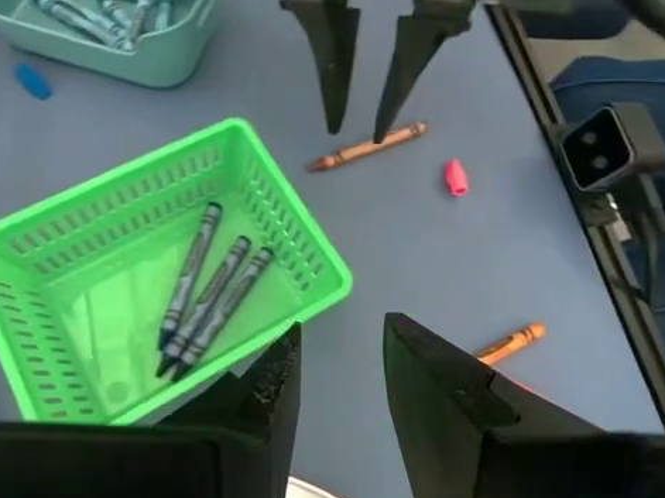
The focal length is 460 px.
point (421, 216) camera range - 305 mm
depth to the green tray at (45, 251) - 225 mm
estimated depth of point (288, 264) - 263 mm
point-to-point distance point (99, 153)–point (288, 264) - 143 mm
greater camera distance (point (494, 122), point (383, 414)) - point (494, 122)
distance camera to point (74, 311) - 240 mm
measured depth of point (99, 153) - 279 mm
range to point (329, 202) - 297 mm
